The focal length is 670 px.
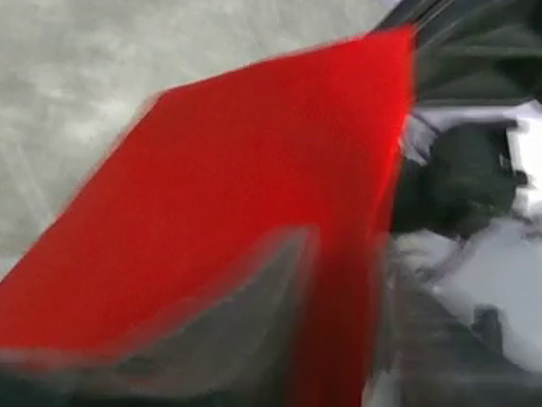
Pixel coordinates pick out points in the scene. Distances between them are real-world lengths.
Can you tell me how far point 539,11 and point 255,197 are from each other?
122 mm

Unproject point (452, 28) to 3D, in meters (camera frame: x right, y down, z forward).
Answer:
(0.055, -0.053, 0.196)

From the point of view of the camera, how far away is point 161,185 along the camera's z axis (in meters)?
0.189

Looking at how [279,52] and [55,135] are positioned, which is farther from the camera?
[279,52]

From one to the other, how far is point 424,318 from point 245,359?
27 millimetres

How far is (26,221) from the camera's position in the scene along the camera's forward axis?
0.374 metres

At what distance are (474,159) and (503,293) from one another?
324mm

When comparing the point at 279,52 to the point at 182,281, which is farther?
the point at 279,52

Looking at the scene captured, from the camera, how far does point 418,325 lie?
0.090m

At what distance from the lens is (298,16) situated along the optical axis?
61.0cm

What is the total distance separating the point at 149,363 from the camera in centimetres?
8.0

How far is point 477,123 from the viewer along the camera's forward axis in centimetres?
50.8

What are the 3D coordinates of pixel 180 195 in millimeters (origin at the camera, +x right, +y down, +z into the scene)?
(-23, -2, 181)

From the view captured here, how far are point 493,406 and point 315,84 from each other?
0.519 feet

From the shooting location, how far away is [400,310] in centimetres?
9.5

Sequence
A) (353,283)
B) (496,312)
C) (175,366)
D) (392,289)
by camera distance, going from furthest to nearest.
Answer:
1. (496,312)
2. (353,283)
3. (392,289)
4. (175,366)

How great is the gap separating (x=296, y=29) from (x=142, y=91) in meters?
0.200

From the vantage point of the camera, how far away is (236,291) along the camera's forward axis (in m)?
0.107

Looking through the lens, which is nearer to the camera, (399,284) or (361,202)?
(399,284)

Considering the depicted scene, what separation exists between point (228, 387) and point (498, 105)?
19.0 centimetres

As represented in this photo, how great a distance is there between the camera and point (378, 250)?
127 millimetres

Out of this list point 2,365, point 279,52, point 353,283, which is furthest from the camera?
point 279,52

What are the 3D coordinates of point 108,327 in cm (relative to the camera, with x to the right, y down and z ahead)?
(-3.4, 2.6, 15.0)
